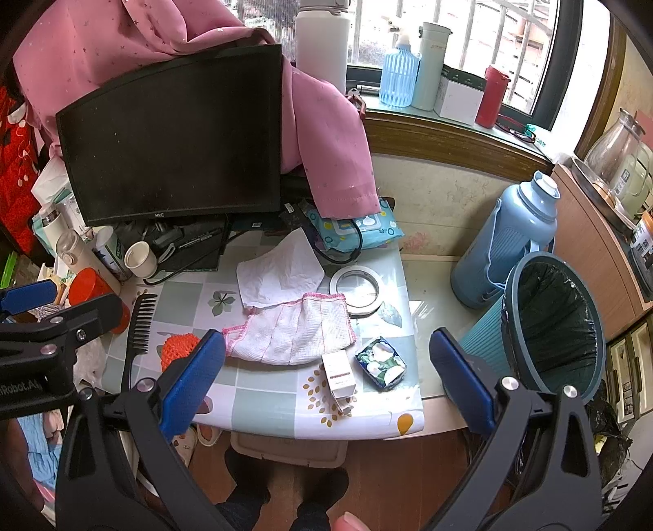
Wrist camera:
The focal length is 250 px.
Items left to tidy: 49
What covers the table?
It has a checked, patterned tablecloth on it.
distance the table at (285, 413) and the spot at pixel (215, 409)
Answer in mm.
approximately 114 mm
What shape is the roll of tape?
It is a round ring.
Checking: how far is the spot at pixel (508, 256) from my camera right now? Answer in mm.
approximately 415 mm
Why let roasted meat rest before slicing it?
Resting helps the meat keep more of its juices when it is cut.
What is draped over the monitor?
A pink cloth
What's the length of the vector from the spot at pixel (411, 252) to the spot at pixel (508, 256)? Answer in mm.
approximately 338 mm
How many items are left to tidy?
49 items
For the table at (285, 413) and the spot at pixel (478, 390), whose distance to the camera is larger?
the table at (285, 413)
